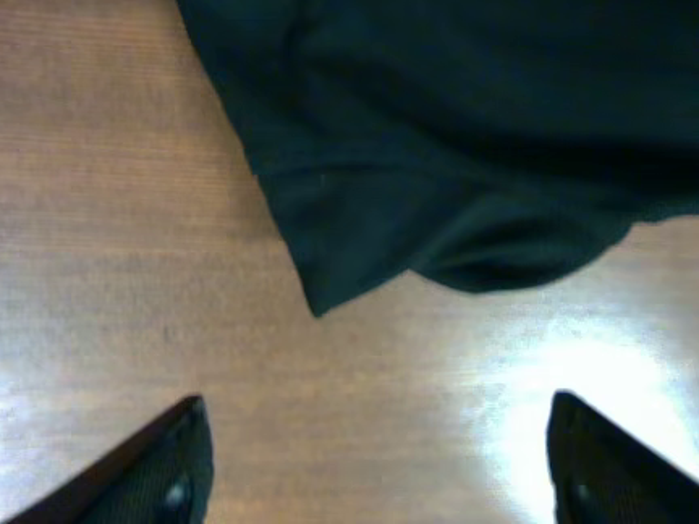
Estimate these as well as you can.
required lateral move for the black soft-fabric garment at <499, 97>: right
